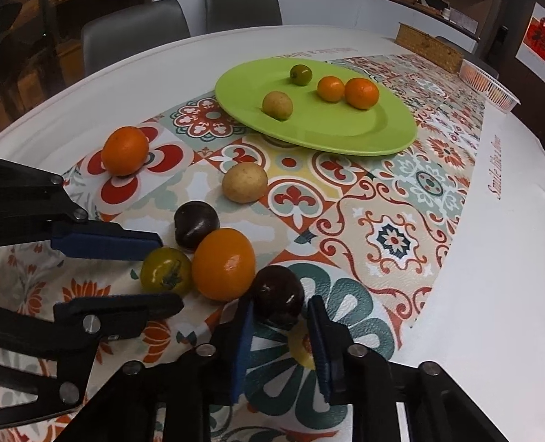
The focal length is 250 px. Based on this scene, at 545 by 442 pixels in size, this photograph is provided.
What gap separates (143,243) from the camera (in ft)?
0.38

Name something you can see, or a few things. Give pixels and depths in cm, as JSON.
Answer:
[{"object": "tan fruit", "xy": [245, 181], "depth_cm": 15.0}, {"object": "yellow fruit", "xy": [224, 264], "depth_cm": 11.4}, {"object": "yellow-green tomato", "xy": [166, 271], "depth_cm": 11.3}, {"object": "dark plum", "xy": [197, 225], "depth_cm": 13.1}, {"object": "green plate", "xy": [359, 135], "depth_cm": 22.0}]

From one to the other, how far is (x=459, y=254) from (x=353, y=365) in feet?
0.51

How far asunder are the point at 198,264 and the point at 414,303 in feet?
0.43

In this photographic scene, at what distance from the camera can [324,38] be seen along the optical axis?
508 mm

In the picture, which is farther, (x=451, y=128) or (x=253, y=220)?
(x=451, y=128)

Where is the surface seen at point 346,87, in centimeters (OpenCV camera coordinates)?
(8.2, -15.2, 24.6)

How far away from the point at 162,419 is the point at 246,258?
96 millimetres

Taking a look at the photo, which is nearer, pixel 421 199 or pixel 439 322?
pixel 439 322

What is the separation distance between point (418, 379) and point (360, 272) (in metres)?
0.09

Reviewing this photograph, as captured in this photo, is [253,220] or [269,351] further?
[253,220]

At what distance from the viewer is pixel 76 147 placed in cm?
19.9

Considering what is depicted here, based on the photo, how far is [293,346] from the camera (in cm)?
11.6

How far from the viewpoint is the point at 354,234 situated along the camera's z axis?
16.2 centimetres

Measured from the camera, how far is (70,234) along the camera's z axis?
85 mm

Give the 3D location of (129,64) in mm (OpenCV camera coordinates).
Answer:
(-269, -297, 346)

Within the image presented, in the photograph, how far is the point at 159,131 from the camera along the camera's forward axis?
8.38 inches

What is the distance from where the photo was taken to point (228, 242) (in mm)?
120
